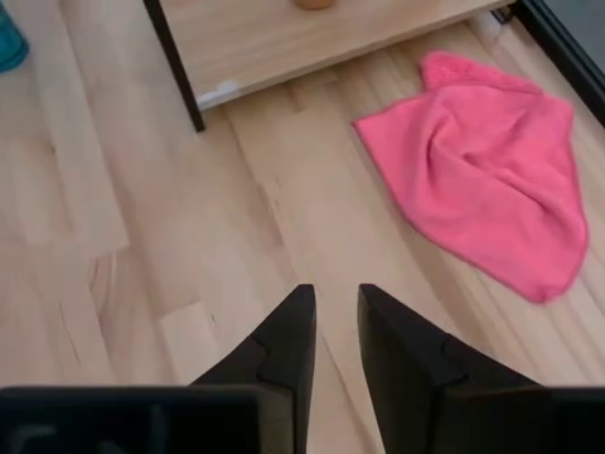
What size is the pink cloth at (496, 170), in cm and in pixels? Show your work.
Actual span ≈ 23.3 cm
Endpoints: (390, 106), (585, 224)
Span in the image = √((585 - 390)² + (224 - 106)²) = 228 px
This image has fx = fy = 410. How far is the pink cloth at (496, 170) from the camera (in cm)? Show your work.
Distance = focal length · actual span / span in the image = 410 · 23.3 / 228 = 41.9 cm
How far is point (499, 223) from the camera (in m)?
0.41
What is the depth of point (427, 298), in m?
0.39
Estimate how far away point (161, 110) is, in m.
0.46
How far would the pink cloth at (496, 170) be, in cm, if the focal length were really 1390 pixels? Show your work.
Distance = focal length · actual span / span in the image = 1390 · 23.3 / 228 = 142.0 cm
